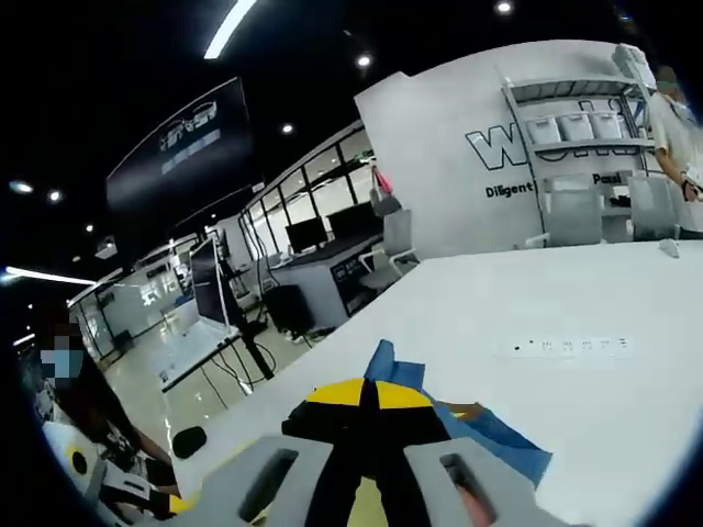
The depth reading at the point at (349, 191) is 3.8 m.
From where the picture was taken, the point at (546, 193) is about 1.3 m away.
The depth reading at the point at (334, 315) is 2.3 m.
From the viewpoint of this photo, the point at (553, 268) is 0.5 m away.
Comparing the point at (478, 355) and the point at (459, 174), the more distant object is the point at (459, 174).
